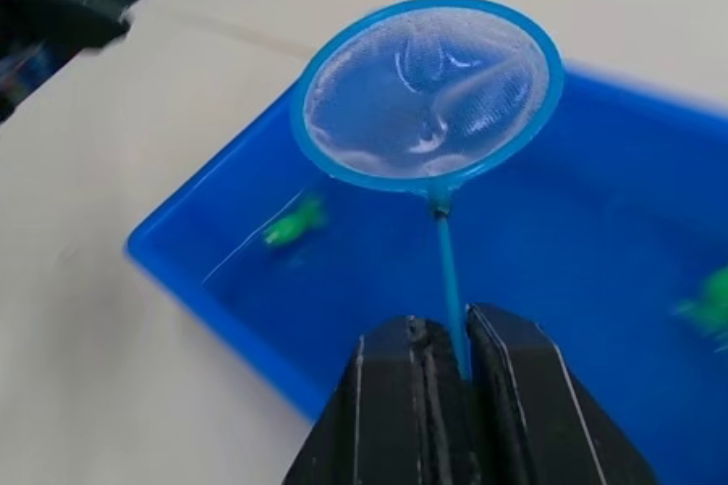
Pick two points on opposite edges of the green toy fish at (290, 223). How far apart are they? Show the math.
Actual size: about 3.7 cm
Edges: (264, 238), (322, 206)
Apparent size = sqrt((322 - 264)^2 + (238 - 206)^2) = 66 px
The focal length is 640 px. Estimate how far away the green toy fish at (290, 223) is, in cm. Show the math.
Distance from the camera = focal length * actual size / apparent size = 640 * 3.7 / 66 = 35.9 cm
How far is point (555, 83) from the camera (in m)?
0.162
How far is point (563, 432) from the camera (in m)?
0.063
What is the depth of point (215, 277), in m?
0.348
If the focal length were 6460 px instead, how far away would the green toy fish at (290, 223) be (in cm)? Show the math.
Distance from the camera = focal length * actual size / apparent size = 6460 * 3.7 / 66 = 362.2 cm
